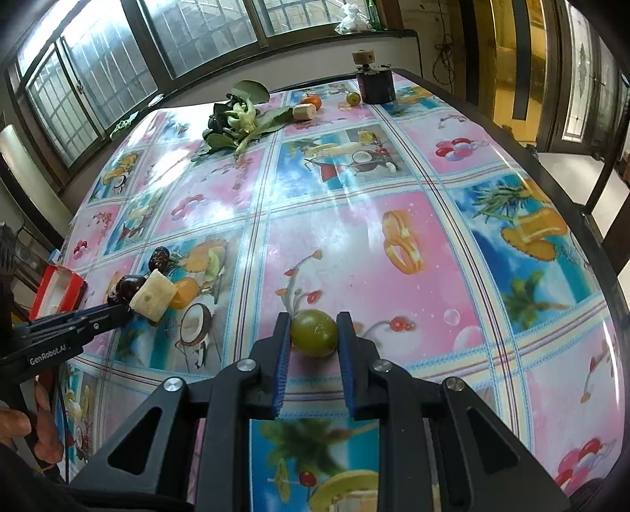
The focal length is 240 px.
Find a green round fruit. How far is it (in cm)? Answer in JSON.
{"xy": [314, 329], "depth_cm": 10.6}
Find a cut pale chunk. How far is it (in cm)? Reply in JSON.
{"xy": [152, 299], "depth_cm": 15.0}
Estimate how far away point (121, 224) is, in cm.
29.6
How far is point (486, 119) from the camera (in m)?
0.218
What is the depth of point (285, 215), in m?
0.195
